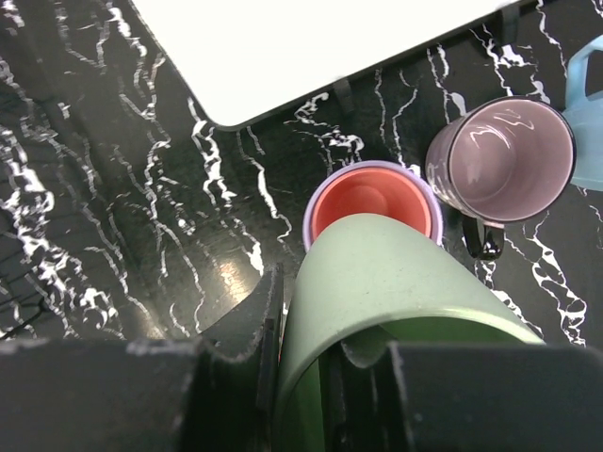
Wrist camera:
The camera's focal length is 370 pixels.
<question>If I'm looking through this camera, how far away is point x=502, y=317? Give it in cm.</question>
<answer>That's 8.0 centimeters.</answer>
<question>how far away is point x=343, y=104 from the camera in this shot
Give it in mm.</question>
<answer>Looks like 319 millimeters.</answer>
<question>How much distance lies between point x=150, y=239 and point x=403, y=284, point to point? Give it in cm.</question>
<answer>roughly 34.6 centimeters</answer>
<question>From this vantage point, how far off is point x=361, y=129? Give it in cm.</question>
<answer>It's about 34.8 centimeters away.</answer>
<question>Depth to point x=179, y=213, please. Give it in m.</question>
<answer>0.376 meters, roughly.</answer>
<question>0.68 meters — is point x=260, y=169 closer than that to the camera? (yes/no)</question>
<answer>yes</answer>
